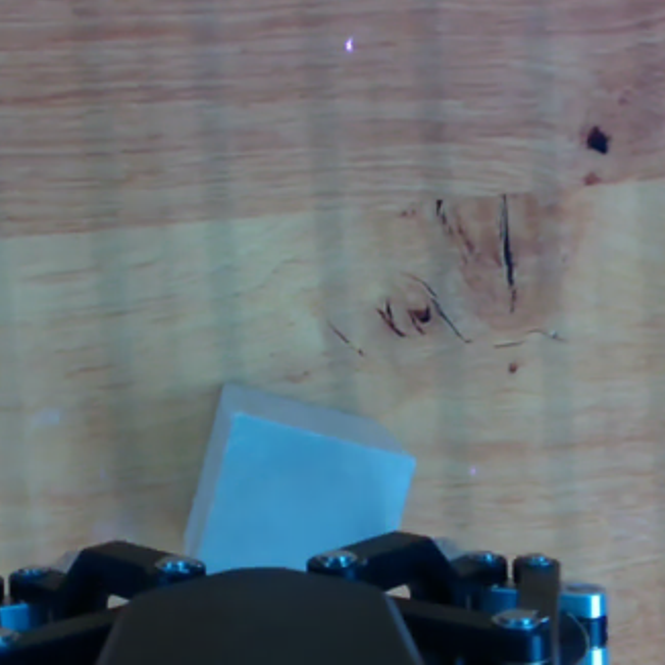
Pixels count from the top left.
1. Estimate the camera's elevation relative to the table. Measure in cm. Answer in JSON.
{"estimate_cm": 32.7}
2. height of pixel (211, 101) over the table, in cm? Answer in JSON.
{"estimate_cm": 0.0}
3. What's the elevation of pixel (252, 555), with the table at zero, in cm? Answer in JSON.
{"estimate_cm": 6.1}
